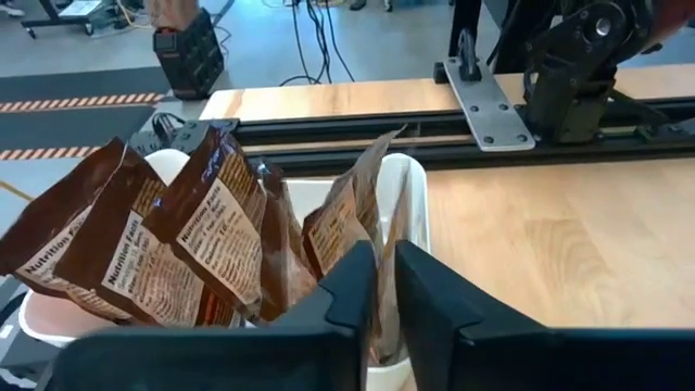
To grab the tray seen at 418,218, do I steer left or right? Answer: Right!
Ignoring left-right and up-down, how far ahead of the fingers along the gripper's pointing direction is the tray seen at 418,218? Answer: Approx. 7.7 cm.
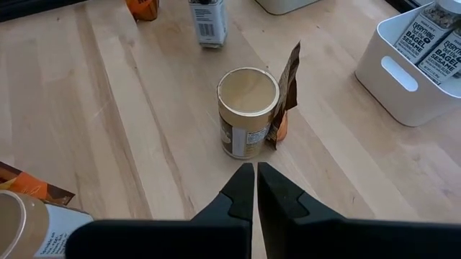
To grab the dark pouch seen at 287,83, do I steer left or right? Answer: Right!
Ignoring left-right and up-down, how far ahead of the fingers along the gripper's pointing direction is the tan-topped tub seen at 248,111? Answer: Approx. 10.7 cm.
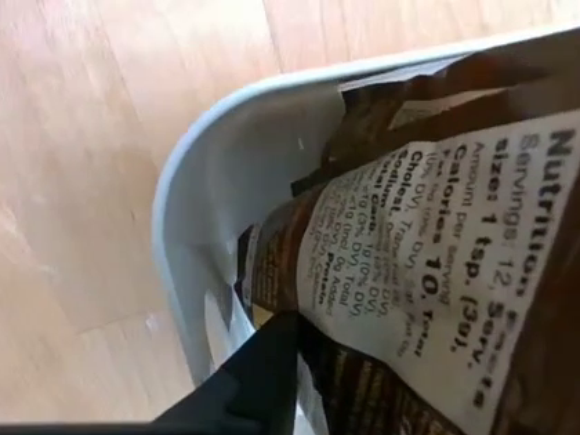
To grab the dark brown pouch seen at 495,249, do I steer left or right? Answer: Right!
